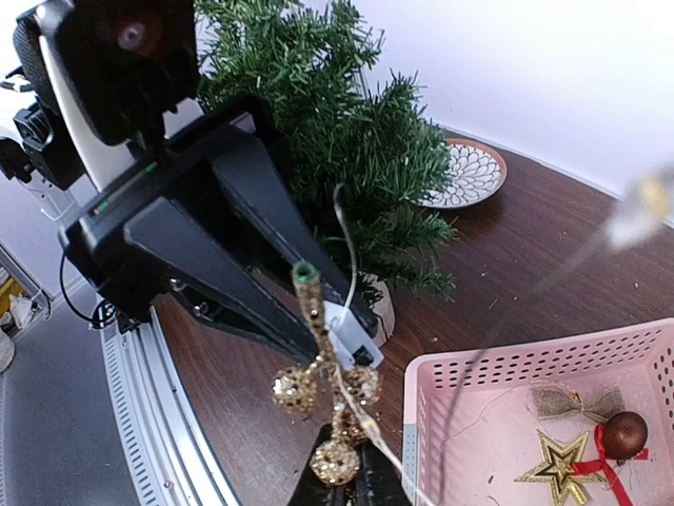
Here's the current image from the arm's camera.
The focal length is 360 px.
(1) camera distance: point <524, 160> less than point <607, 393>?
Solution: no
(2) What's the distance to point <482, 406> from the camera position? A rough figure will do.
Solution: approximately 33 cm
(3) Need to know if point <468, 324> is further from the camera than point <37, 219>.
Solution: no
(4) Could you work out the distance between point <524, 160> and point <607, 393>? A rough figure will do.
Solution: approximately 46 cm
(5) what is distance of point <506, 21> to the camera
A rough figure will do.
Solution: approximately 49 cm
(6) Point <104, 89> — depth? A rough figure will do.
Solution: approximately 7 cm
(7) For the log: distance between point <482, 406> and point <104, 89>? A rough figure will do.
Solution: approximately 39 cm
